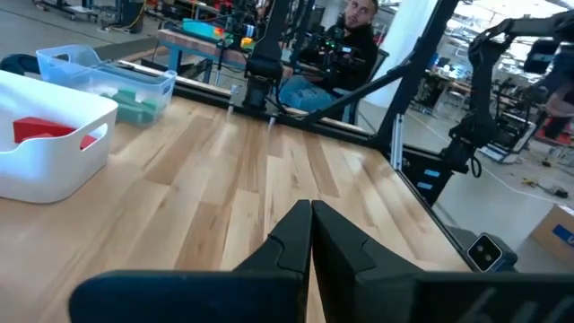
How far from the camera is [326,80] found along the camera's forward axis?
2000 mm

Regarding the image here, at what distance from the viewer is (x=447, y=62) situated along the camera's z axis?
14.001ft

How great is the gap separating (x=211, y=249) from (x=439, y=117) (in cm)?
489.3

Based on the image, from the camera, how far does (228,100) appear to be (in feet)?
2.438

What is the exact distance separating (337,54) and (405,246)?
1.616 metres

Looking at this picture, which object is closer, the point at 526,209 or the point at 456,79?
the point at 526,209

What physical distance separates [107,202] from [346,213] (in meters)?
0.333

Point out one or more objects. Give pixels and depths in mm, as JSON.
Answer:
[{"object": "person", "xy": [362, 43], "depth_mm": 1833}]

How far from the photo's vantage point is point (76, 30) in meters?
4.045

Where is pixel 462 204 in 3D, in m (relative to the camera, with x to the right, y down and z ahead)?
(1.721, 0.393, 2.864)

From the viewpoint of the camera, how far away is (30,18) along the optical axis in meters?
3.904

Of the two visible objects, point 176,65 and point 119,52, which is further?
point 119,52

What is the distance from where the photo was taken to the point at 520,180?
4.105 metres

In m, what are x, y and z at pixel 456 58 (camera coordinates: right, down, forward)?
(2.440, -1.544, 4.206)

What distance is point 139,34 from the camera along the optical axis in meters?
4.690

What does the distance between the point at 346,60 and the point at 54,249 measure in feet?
6.010

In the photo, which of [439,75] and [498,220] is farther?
[439,75]

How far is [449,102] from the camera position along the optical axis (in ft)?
14.523
